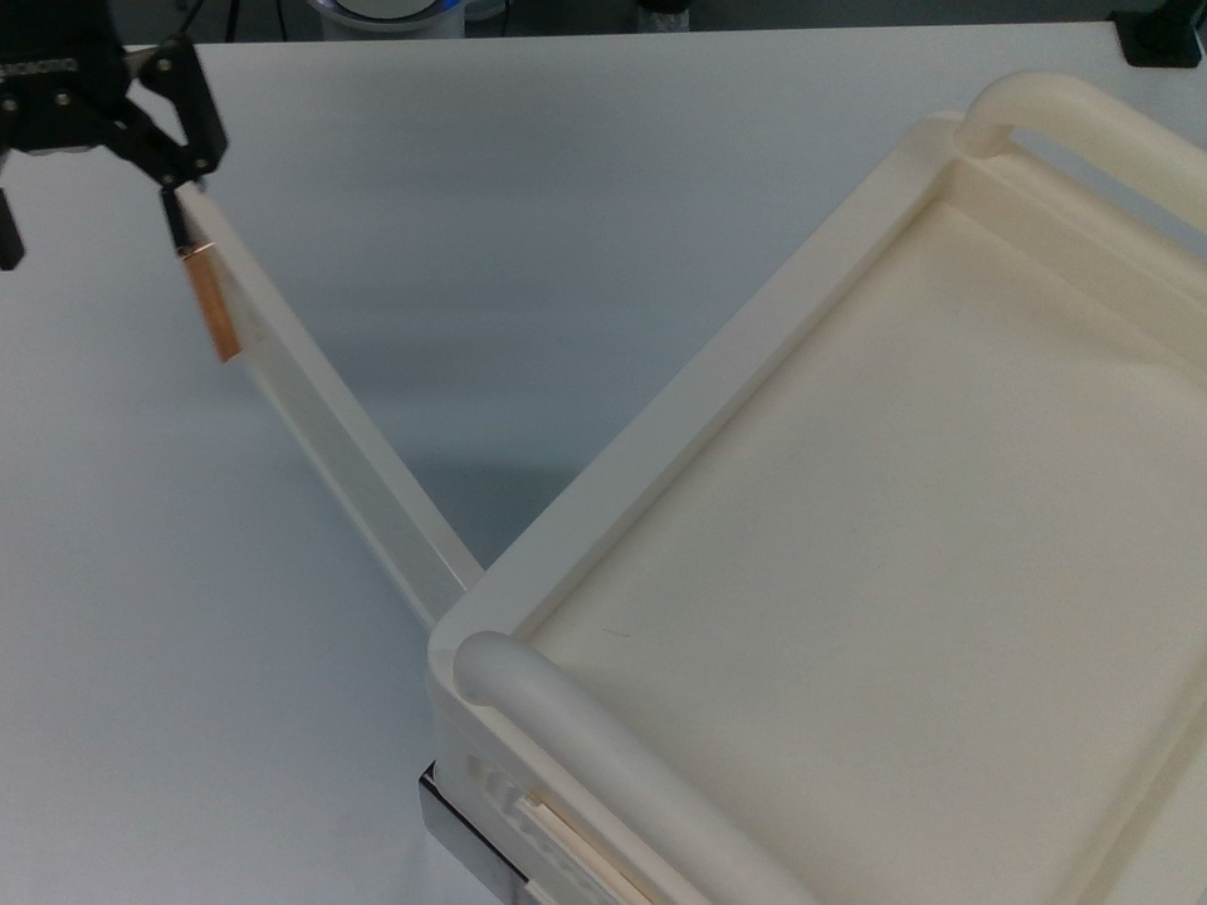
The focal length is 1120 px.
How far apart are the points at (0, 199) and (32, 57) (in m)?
0.09
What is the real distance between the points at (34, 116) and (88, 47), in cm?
4.5
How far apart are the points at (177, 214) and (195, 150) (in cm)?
3.7
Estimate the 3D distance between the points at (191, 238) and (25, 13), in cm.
13.0
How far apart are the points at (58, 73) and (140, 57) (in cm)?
3.8
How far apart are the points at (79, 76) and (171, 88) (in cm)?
4.2
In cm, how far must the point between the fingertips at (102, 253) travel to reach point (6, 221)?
4.8
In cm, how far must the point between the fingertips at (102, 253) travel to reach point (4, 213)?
5.1
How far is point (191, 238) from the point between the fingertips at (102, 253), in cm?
5.2
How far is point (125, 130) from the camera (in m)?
0.53
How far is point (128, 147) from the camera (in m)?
0.53
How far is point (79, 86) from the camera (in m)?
0.52
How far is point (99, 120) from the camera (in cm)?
52.1
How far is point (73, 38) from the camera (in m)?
0.49
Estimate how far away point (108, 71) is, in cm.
51.3
